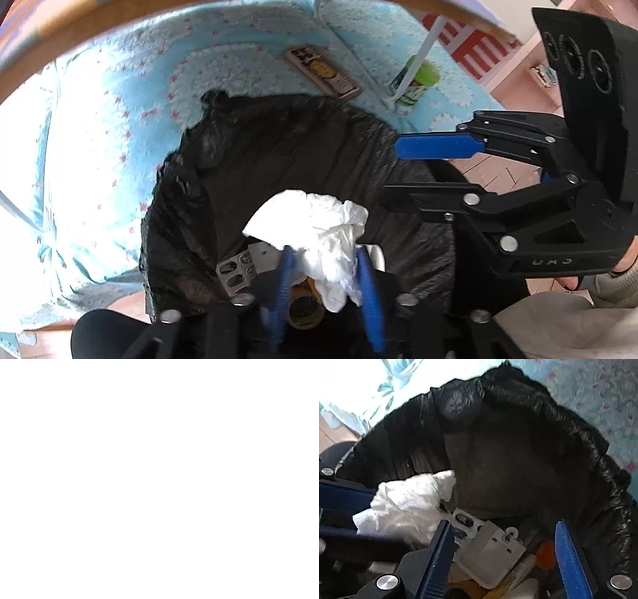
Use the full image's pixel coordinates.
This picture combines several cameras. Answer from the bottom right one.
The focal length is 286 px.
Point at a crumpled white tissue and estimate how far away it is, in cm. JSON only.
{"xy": [409, 503], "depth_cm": 13.4}
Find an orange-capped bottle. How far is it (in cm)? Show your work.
Position in the image: (538, 559)
Endpoints: (545, 540), (545, 570)
Size in the image = 570 - 540 = 30 px
Real size ≈ 3.0 cm
Distance = focal length · real size / size in the image = 286 · 3.0 / 30 = 28.6 cm
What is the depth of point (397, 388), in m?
0.49
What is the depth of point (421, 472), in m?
0.25
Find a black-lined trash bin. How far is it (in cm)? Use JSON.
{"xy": [557, 436], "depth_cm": 17.8}
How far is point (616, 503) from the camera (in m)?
0.14
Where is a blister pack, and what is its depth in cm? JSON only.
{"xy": [488, 547], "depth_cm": 28.9}
